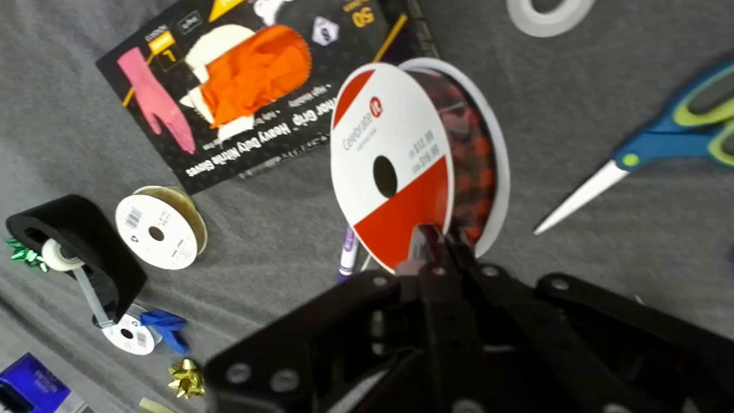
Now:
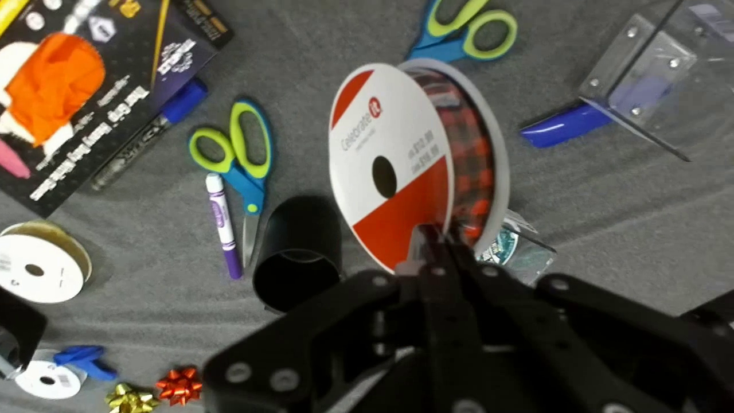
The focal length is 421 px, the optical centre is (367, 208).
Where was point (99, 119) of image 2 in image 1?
[282, 119]
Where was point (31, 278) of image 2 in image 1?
[150, 240]
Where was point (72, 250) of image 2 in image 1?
[195, 226]
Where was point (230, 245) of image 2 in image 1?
[348, 271]
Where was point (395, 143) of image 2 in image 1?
moved
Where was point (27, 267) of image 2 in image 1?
[151, 229]
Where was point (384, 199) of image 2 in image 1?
moved
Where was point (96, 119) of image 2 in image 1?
[280, 118]
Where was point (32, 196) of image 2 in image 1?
[188, 171]
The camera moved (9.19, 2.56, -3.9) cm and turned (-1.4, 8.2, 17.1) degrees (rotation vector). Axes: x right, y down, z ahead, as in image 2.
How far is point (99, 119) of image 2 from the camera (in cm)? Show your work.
Same point in image 1: (282, 119)
Lens distortion: small
Without the rotation = (282, 119) rotated by (1.4, -8.2, -17.1) degrees = (192, 144)
Parallax in x = 192 - 99 = 93 px
Pixels from centre = 192 - 367 = -175 px
Depth = (focal length * move right - pixels from centre * move ahead) / parallax = (421 * 9.19 - (-175) * (-3.9)) / 93 = (3868.99 - 682.5) / 93 = 3186.49 / 93 = 34.3 cm
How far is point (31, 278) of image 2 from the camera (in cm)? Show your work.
Same point in image 1: (150, 240)
Lens distortion: small
Without the rotation = (150, 240) rotated by (1.4, -8.2, -17.1) degrees = (89, 309)
Parallax in x = 89 - 31 = 58 px
Pixels from centre = 89 - 367 = -278 px
Depth = (focal length * move right - pixels from centre * move ahead) / parallax = (421 * 9.19 - (-278) * (-3.9)) / 58 = (3868.99 - 1084.2) / 58 = 2784.79 / 58 = 48.0 cm
